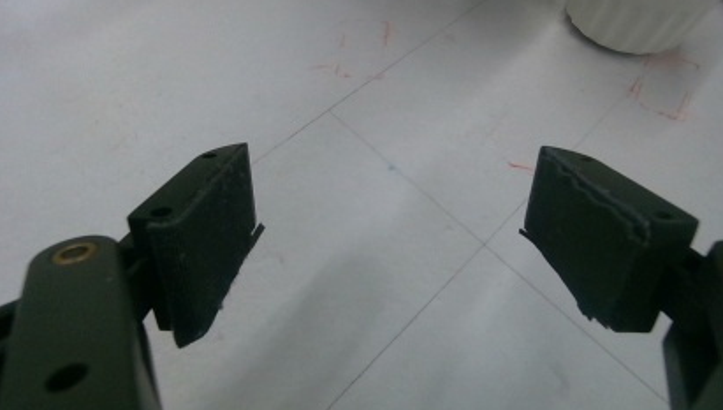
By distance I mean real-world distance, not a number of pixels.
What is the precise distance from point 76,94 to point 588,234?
22.0cm

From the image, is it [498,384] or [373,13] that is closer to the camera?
[498,384]

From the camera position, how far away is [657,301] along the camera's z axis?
2.84 inches

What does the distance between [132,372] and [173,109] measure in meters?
0.158

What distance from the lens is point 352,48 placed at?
0.651 feet

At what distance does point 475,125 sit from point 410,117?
1.19 inches

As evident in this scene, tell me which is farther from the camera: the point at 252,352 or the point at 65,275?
the point at 252,352

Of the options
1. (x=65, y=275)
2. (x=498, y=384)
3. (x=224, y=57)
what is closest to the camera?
(x=65, y=275)

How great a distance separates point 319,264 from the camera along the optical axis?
0.145 meters

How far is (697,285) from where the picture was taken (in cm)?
6.4

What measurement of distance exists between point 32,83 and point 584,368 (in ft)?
0.880

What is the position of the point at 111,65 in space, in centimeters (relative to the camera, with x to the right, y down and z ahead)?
(-12.6, -7.0, 19.2)

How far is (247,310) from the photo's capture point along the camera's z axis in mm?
137

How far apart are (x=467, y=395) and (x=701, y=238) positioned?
11.4cm

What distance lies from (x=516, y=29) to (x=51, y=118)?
0.236m

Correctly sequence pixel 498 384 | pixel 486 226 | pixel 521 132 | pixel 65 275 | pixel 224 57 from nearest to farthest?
pixel 65 275 < pixel 498 384 < pixel 486 226 < pixel 521 132 < pixel 224 57

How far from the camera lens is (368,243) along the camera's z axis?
0.488 ft

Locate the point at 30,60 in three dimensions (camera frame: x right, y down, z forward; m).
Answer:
(-0.167, -0.073, 0.193)

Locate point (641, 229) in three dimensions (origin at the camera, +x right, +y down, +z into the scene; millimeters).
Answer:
(51, 4, 68)

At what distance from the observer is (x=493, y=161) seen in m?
0.167

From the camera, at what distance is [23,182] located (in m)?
0.160

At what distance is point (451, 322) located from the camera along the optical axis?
0.442 ft

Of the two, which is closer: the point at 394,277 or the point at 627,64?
the point at 394,277
